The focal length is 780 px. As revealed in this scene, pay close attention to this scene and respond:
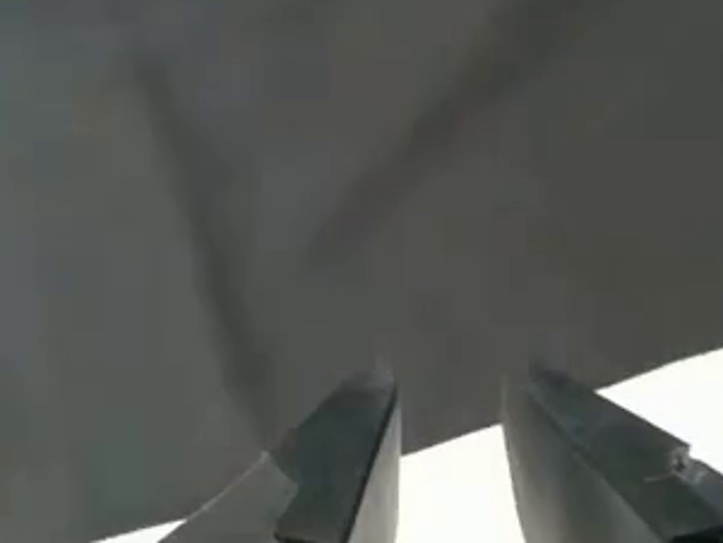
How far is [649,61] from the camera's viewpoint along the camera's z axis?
0.180m

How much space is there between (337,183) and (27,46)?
5.00 inches

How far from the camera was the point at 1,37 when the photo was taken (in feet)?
0.881

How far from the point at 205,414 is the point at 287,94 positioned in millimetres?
98

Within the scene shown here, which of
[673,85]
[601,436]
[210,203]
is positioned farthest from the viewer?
[210,203]

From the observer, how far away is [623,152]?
184mm

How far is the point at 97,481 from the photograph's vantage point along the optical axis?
255mm

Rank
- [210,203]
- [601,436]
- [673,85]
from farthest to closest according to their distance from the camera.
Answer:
1. [210,203]
2. [673,85]
3. [601,436]

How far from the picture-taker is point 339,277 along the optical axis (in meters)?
0.216

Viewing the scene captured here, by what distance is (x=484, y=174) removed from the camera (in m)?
0.198

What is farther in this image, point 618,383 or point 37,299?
point 37,299

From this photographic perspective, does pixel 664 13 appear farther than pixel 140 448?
No

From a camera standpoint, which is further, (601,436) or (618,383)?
(618,383)

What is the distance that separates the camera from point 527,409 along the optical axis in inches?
3.65

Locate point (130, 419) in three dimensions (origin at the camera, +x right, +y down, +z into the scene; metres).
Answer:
(-0.073, 0.047, 0.248)

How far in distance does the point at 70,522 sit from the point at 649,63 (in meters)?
0.226

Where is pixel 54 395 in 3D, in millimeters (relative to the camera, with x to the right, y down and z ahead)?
(-103, 41, 262)

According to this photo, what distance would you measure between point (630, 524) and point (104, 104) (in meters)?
0.225

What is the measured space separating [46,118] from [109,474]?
119mm

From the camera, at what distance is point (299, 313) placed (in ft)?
0.728

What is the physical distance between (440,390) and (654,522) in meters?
0.141

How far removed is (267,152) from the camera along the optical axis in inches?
8.86

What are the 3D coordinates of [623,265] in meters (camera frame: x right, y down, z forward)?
(0.062, -0.001, 0.184)
